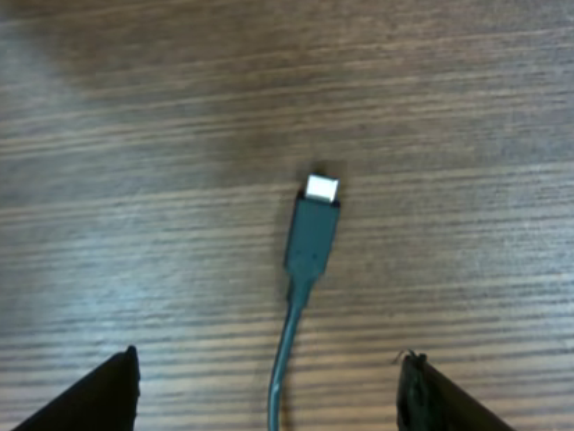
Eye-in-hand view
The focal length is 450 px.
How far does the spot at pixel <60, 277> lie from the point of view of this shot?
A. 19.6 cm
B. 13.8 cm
B.
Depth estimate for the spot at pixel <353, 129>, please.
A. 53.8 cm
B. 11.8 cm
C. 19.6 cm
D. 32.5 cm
B.
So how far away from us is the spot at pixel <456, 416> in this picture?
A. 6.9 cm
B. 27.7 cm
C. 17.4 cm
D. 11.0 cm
A.
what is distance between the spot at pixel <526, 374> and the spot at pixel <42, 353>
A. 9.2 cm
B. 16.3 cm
B.
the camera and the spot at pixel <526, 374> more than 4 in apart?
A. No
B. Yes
B.
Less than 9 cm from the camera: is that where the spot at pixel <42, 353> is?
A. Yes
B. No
B.
